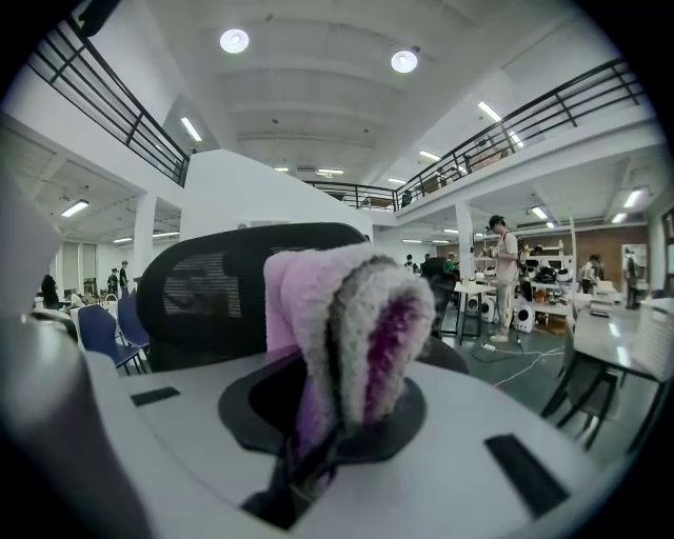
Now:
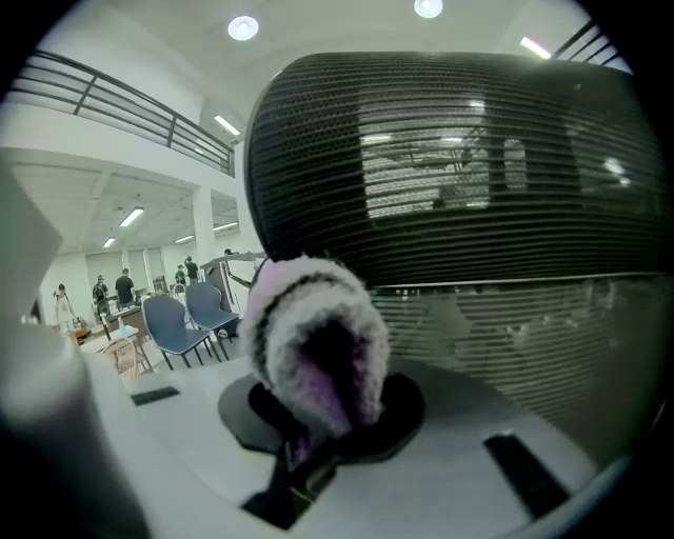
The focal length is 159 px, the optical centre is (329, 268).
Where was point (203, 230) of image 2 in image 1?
[142, 235]
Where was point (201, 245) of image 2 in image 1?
[138, 251]
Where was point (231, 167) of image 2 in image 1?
[182, 176]
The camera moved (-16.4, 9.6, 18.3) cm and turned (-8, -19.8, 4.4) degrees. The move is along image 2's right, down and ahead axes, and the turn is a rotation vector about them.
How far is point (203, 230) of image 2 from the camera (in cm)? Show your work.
In image 1: (142, 235)
Lens distortion: too large to triangulate
Estimated depth ≈ 212.4 cm
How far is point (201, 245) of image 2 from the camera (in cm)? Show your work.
In image 1: (138, 251)
Lens distortion: too large to triangulate
Estimated depth ≈ 213.9 cm
